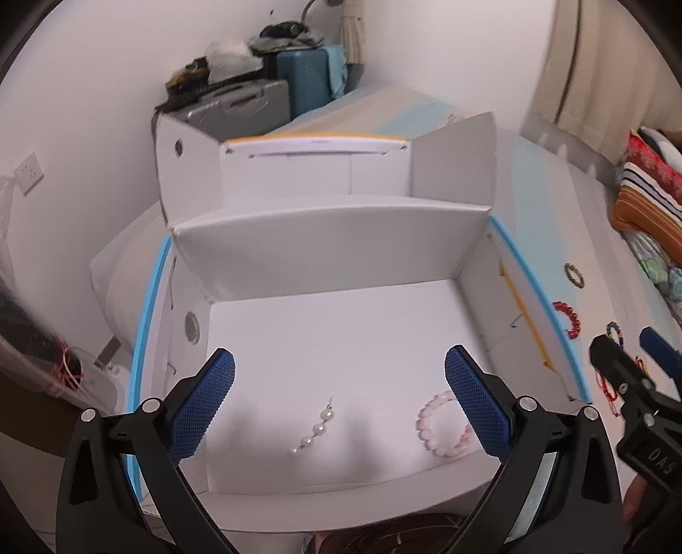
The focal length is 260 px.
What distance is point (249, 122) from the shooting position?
2.243 ft

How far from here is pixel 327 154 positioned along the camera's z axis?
16.33 inches

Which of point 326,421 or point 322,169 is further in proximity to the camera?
point 322,169

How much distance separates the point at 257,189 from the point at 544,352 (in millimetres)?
460

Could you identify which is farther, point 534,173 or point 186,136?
point 534,173

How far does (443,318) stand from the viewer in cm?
30.1

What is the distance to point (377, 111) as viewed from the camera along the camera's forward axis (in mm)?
804

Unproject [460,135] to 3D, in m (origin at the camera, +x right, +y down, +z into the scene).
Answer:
(0.163, -0.194, 0.286)

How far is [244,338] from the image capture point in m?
0.273

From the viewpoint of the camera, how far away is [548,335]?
17.6 cm

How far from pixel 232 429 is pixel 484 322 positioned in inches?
11.98

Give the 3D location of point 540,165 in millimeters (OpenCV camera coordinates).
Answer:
(767, -439, 708)

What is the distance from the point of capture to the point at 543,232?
45.6cm

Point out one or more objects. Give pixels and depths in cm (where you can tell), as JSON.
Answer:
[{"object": "white cardboard box", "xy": [341, 256], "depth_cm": 27.3}, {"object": "short pearl strand", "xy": [318, 428]}, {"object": "pink bead bracelet", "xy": [443, 424]}]

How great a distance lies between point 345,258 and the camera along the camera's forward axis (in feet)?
0.908

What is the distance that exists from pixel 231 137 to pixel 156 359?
724 millimetres

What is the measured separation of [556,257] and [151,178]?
3.867 feet

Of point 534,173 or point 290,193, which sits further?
point 534,173
